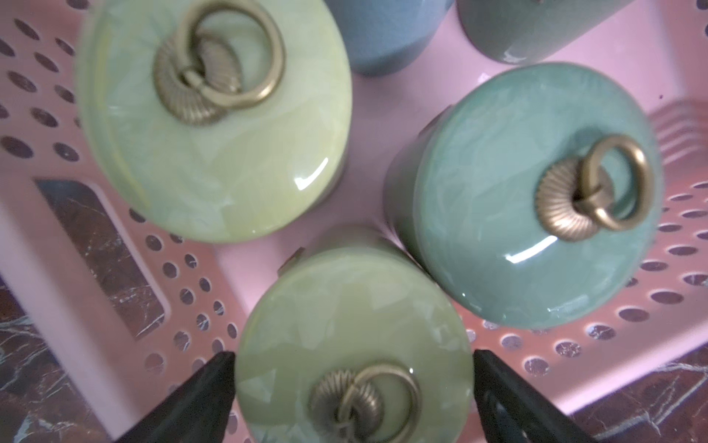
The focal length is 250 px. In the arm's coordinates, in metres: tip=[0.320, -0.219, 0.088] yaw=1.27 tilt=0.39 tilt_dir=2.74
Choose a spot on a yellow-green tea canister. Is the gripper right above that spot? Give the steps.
Yellow-green tea canister: at (345, 307)
Where the gripper would land: (353, 360)
Error right in the picture ≈ -0.002 m
Error up in the picture ≈ 0.028 m
Picture right, in the arm's axes = (cos(yaw), sin(yaw)) = (cos(1.27), sin(1.27)) = (0.296, 0.955)
Picture up, in the arm's axes = (-sin(yaw), cos(yaw)) = (-0.955, 0.296)
Move = error right × picture right + error up × picture up = -0.002 × (0.296, 0.955) + 0.028 × (-0.955, 0.296) = (-0.027, 0.006) m
New position = tip + move = (0.320, -0.219) + (-0.027, 0.006) = (0.293, -0.213) m
Distance to move = √((-0.027)² + 0.006²) = 0.028 m
Lined up (within 0.02 m)? 0.028 ≥ 0.02, so no
